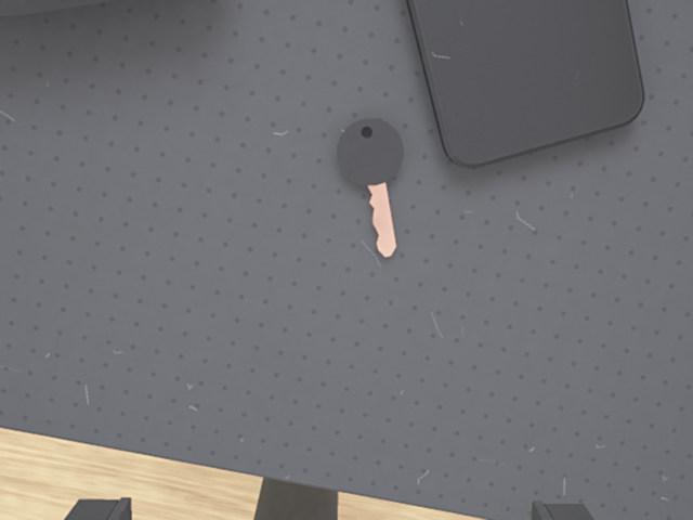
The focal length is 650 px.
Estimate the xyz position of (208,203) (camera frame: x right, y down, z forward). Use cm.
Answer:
(-4.9, -2.0, 23.2)

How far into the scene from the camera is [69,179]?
230 mm

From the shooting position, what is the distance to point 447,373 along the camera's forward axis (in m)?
0.245

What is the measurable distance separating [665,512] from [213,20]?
25.0 centimetres

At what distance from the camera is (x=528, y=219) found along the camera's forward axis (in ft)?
0.768

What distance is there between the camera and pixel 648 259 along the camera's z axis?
0.778 feet

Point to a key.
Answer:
[373,169]

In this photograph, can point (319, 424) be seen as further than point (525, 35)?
Yes

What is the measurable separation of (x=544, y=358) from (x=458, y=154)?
0.084 meters

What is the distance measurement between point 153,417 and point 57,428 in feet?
0.120

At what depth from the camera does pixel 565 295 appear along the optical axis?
0.240 m

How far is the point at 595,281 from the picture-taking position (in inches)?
9.39

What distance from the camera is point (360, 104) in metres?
0.226

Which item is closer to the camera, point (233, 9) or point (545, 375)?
point (233, 9)

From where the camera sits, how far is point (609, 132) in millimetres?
228

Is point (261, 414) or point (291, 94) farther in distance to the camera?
point (261, 414)

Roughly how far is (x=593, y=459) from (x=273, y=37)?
19.6 cm

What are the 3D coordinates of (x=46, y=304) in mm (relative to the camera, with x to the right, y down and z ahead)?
(-110, 16, 239)
